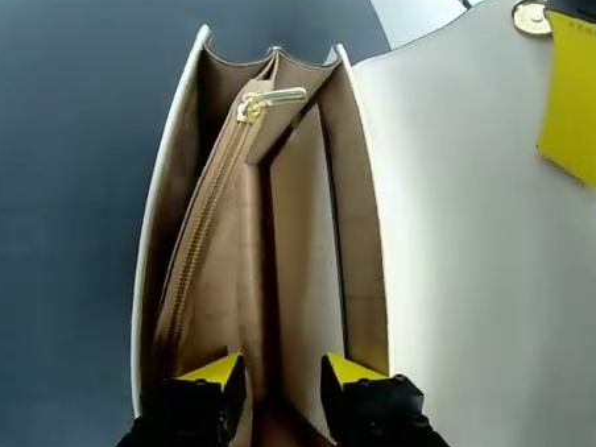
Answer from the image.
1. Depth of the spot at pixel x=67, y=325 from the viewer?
That's 4.8 inches.
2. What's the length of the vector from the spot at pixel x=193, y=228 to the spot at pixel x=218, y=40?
About 8.8 inches, straight-line.
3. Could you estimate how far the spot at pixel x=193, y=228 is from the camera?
Around 3.5 inches.
